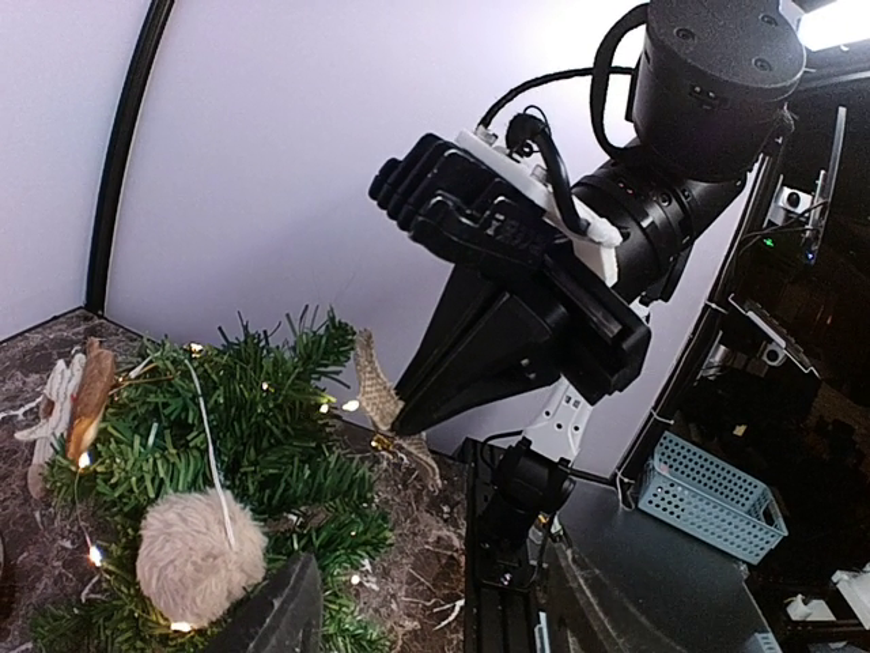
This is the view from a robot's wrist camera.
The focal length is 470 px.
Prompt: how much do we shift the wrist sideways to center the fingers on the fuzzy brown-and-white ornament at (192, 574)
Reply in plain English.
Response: Roughly 8.4 centimeters to the left for the fuzzy brown-and-white ornament at (192, 574).

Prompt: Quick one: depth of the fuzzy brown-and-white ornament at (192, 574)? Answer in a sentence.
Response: The depth is 13.4 centimeters.

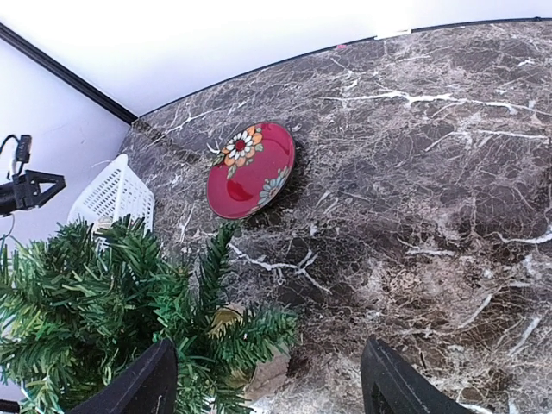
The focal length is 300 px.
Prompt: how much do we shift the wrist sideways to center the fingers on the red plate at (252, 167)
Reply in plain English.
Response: Roughly 2.5 centimeters to the left for the red plate at (252, 167).

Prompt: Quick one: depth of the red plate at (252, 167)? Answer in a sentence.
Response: The depth is 42.9 centimeters.

